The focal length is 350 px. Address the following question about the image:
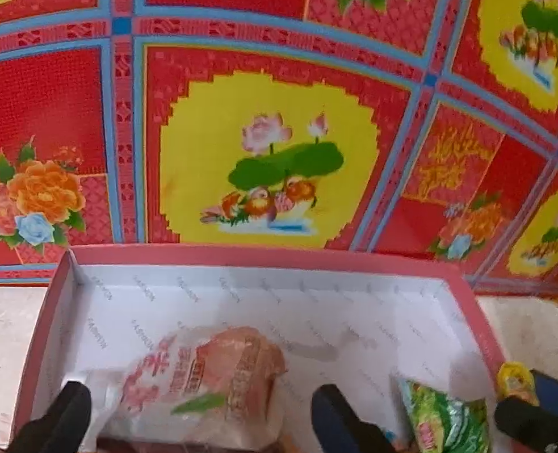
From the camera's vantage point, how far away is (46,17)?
10.0 cm

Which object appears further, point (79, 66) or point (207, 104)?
point (207, 104)

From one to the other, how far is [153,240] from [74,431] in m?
0.13

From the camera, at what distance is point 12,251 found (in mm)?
164

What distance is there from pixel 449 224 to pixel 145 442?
9.19 inches

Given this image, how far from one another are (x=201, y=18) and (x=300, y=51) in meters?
0.04

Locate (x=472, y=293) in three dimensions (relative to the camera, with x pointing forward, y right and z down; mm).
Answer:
(233, 150, 42)

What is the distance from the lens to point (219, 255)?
0.671 feet

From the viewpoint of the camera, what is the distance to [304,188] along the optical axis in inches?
7.53

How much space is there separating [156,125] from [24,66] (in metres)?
0.07

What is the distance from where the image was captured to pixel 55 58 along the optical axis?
0.370ft

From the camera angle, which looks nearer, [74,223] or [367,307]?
[74,223]

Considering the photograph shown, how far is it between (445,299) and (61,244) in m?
0.28

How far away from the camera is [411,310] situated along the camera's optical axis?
247 millimetres

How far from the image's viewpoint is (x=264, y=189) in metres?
0.19

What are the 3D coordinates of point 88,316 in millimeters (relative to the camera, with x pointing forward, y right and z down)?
(173, -109, 50)

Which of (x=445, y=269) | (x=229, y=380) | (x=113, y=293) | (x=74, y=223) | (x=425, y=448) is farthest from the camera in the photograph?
(x=445, y=269)

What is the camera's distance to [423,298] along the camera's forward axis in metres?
0.26

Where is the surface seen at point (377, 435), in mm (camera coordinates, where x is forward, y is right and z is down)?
(79, 30, 54)

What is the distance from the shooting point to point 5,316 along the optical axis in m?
0.16

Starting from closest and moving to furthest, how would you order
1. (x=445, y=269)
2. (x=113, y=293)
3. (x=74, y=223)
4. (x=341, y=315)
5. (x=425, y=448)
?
(x=425, y=448) < (x=74, y=223) < (x=113, y=293) < (x=341, y=315) < (x=445, y=269)

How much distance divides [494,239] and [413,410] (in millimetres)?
172

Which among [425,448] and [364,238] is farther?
[364,238]
